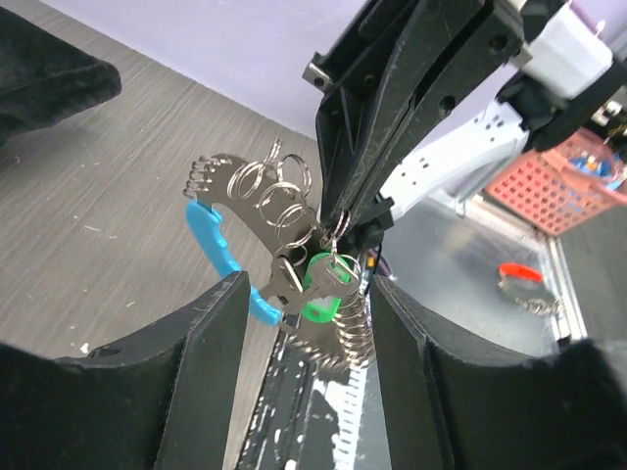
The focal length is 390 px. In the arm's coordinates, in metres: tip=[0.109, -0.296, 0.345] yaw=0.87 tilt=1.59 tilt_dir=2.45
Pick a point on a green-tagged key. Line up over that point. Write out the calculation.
Green-tagged key: at (320, 310)
Spot straight below the gripper: (182, 451)
Error right in the image ≈ 0.029 m
Error up in the image ≈ 0.021 m
Image right, in the arm's axes = (cos(yaw), sin(yaw)) = (cos(0.87), sin(0.87)) = (0.645, 0.764)
Image up, in the arm's axes = (-sin(yaw), cos(yaw)) = (-0.764, 0.645)
Move = error right × image right + error up × image up = 0.029 × (0.645, 0.764) + 0.021 × (-0.764, 0.645) = (0.003, 0.036) m
New position = tip + move = (0.109, -0.296) + (0.003, 0.036) = (0.112, -0.260) m
Length of the move = √(0.003² + 0.036²) = 0.036 m
Lined up to begin with (within 0.02 m)? 0.036 ≥ 0.02, so no
